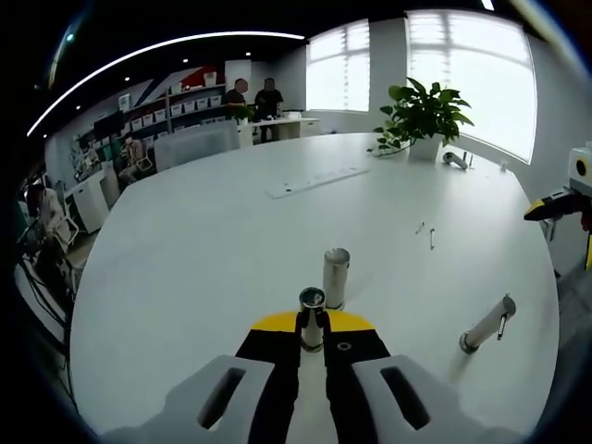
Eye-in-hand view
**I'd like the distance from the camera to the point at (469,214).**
Somewhere near 32.2 cm.

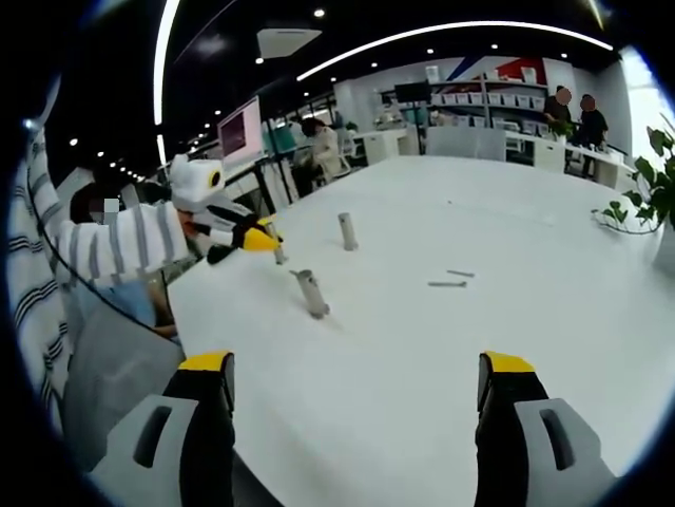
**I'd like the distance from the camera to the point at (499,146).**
Somewhere near 75.7 cm.

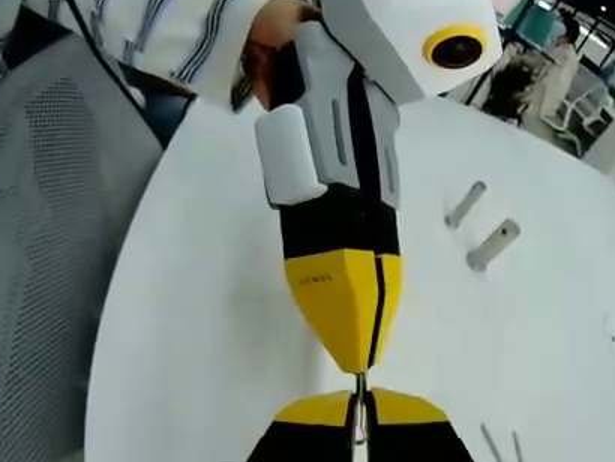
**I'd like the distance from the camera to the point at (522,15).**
Somewhere near 115.2 cm.

